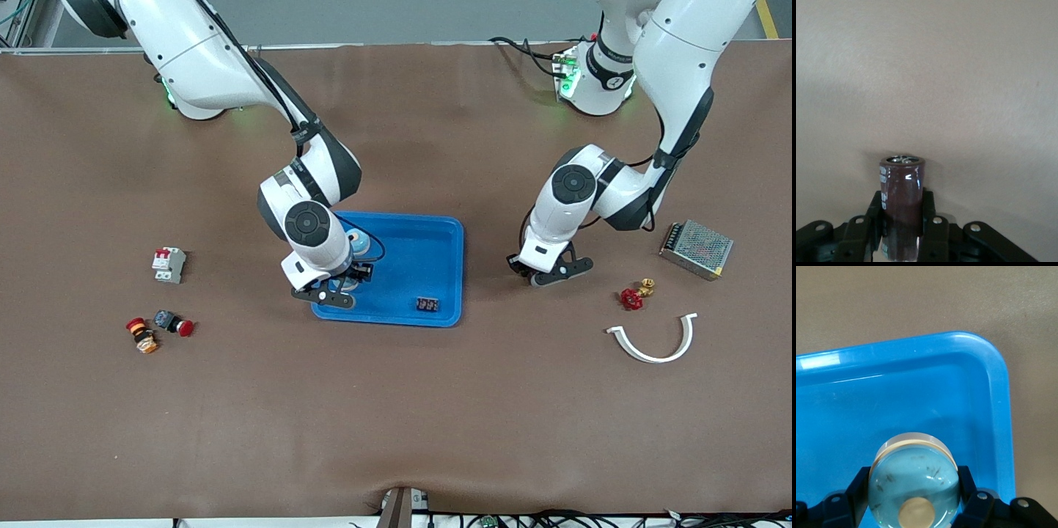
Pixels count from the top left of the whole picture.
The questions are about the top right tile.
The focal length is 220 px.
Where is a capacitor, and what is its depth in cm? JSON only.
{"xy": [902, 202], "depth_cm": 12.9}
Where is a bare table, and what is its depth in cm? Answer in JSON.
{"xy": [915, 75], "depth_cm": 15.6}
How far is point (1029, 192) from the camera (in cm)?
16.2
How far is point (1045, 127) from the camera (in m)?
0.158
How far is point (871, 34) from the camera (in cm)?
15.4
